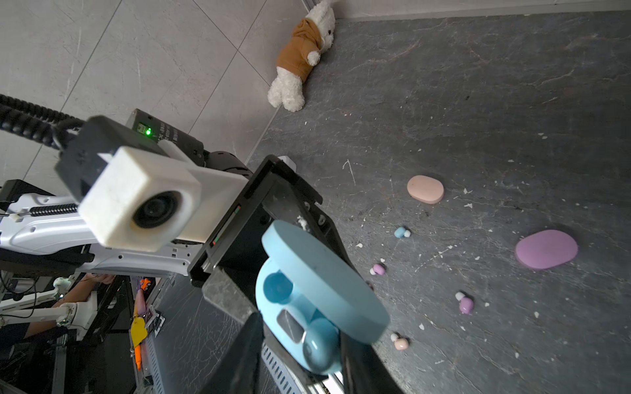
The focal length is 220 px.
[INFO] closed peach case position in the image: (426, 189)
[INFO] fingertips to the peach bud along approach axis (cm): 15.5
